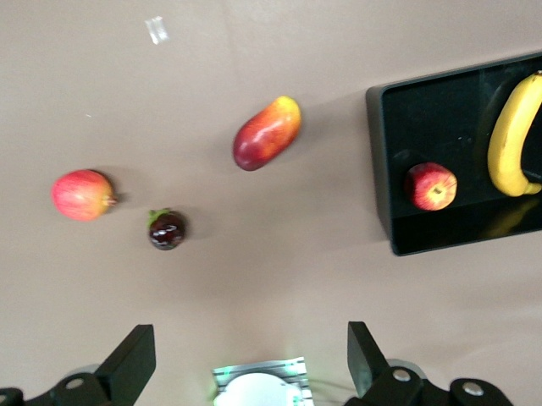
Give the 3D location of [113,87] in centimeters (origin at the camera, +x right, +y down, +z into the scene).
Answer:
(-23.4, -17.4, 47.4)

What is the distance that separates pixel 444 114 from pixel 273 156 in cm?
26.8

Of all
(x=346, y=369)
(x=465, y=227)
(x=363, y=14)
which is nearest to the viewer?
(x=363, y=14)

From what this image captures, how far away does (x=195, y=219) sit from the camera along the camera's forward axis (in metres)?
0.56

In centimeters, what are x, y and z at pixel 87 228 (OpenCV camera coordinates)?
(-32.4, 3.9, 56.8)

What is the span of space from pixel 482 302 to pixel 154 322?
2.138 feet

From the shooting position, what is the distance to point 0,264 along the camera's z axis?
596mm

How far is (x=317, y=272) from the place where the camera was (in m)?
0.61

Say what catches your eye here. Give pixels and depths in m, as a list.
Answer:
- box (382,161): 0.447 m
- banana (510,139): 0.474 m
- small dark fruit (168,230): 0.514 m
- apple (429,185): 0.473 m

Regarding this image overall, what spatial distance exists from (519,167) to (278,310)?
1.567ft

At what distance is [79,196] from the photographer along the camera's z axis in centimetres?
47.2

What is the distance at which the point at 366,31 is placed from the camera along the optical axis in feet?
1.48

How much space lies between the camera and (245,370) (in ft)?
2.33

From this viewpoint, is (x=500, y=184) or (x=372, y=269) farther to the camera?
(x=372, y=269)

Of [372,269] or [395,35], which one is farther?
[372,269]

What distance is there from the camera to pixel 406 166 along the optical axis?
1.731 ft

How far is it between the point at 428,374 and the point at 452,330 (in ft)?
0.43

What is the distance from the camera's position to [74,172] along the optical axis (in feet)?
1.61
